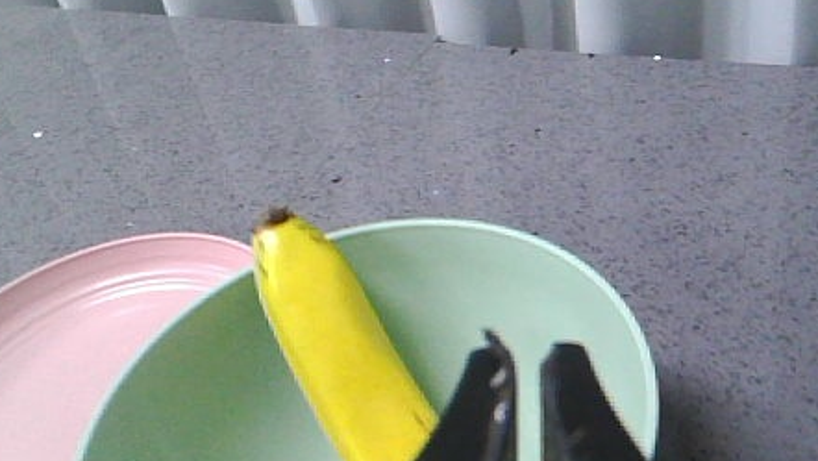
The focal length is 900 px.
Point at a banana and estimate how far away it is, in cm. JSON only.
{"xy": [363, 395], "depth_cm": 34.4}
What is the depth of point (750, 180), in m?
0.54
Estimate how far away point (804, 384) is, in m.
0.41
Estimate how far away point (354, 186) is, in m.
0.59
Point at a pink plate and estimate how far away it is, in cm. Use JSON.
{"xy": [13, 382], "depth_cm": 47.2}
